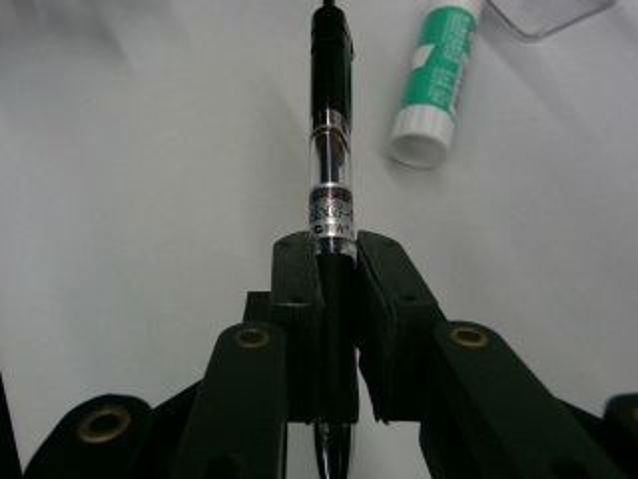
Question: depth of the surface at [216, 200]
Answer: 19.4 cm

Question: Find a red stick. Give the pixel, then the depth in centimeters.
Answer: not in view

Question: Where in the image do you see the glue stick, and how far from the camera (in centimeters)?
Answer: [437, 84], 18.5 cm

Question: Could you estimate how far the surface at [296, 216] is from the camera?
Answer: 19.1 cm

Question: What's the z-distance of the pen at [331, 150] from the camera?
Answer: 9.9 cm

